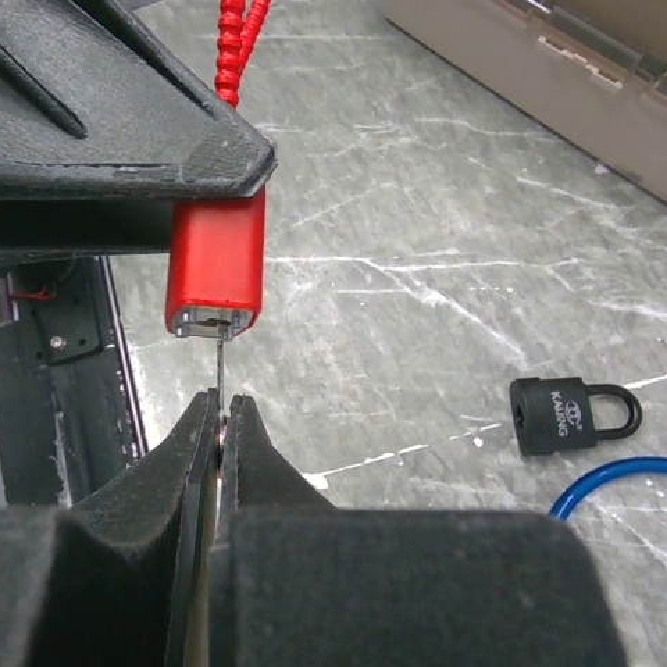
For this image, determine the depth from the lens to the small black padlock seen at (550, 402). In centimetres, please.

43.8 centimetres, roughly.

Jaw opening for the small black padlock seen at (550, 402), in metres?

Close to 0.051 metres.

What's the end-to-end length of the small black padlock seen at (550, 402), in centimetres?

close to 9.1 centimetres

